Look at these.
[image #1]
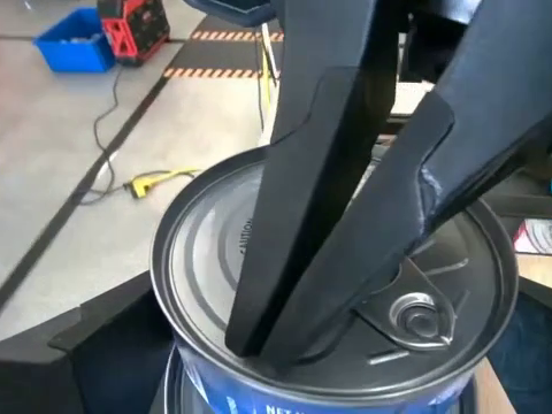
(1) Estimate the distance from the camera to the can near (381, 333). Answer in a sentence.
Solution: The distance from the camera to the can near (381, 333) is 0.08m.
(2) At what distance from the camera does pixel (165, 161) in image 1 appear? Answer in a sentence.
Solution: Seen from the camera, pixel (165, 161) in image 1 lies at a depth of 1.81m.
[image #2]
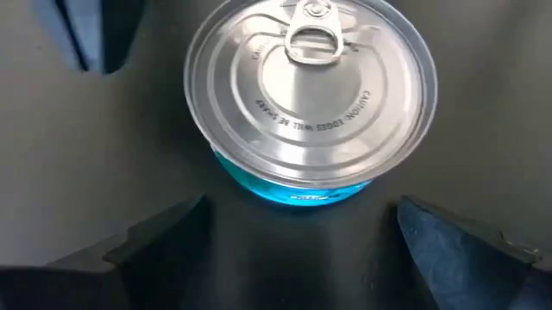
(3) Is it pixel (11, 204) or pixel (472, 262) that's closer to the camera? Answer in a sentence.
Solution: In this photo, of pixel (11, 204) and pixel (472, 262), the one closer to the camera is pixel (472, 262).
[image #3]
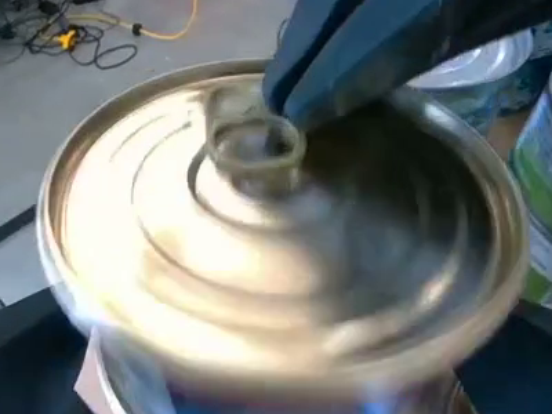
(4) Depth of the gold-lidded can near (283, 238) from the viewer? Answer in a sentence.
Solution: Along the camera's viewing axis, the gold-lidded can near (283, 238) is 0.09m out.
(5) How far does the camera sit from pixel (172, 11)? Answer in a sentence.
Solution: From the lens, pixel (172, 11) is about 2.48m away.
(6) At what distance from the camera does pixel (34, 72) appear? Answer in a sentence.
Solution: The z-distance from the camera to pixel (34, 72) is 2.06m.
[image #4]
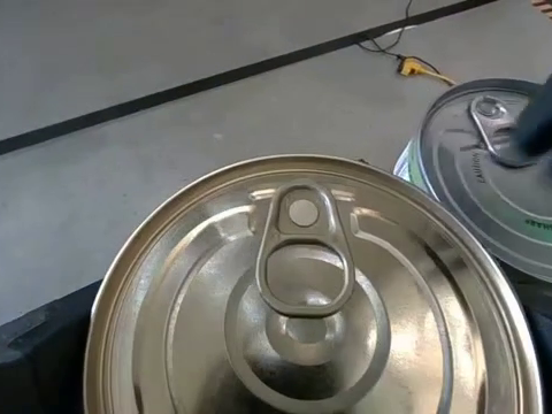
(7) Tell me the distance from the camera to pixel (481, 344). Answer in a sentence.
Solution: The camera is separated from pixel (481, 344) by 0.08m.
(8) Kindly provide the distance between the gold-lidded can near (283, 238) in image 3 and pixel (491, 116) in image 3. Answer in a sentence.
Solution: Pixel (491, 116) in image 3 lies at a distance from the gold-lidded can near (283, 238) in image 3 of about 0.12m.
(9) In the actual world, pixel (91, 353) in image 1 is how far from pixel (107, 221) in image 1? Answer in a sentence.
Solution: The vector from pixel (91, 353) in image 1 to pixel (107, 221) in image 1 has a length of 1.66m.
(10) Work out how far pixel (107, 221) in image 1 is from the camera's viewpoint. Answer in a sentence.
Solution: The camera is separated from pixel (107, 221) in image 1 by 1.58m.
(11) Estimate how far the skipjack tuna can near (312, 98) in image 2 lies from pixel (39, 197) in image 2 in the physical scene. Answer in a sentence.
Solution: distance from pixel (39, 197) in image 2 to the skipjack tuna can near (312, 98) in image 2 is roughly 0.10m
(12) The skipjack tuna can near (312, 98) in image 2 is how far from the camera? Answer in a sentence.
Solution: The depth of the skipjack tuna can near (312, 98) in image 2 is 0.08m.
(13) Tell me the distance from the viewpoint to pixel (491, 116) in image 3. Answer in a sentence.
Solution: The photo places pixel (491, 116) in image 3 at a depth of 0.17m.
